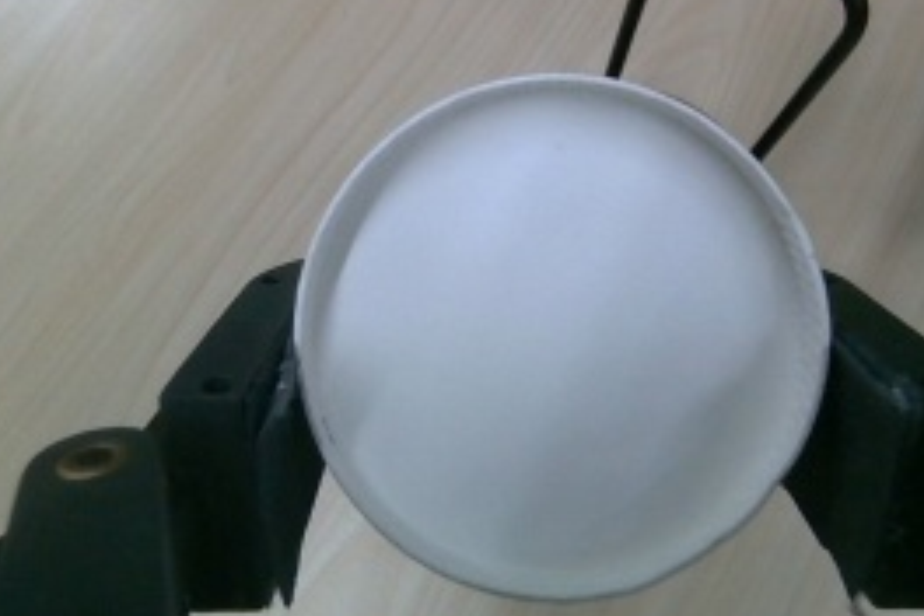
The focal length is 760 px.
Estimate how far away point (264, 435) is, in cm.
7.3
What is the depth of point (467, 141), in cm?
8.5
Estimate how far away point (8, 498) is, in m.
0.293
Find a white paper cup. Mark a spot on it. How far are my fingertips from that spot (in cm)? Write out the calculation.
Where the fingertips would meet: pixel (534, 313), depth ≈ 11.4 cm
White paper cup: pixel (565, 313), depth ≈ 8.3 cm
Forward = object depth − fingertip depth = 8.3 − 11.4 = -3.1 cm
Right of the fingertips ≈ 0.1 cm
Down from the fingertips ≈ -0.2 cm
Distance = √(forward² + right² + down²) = √((-3.1)² + 0.1² + (-0.2)²) = 3.1 cm
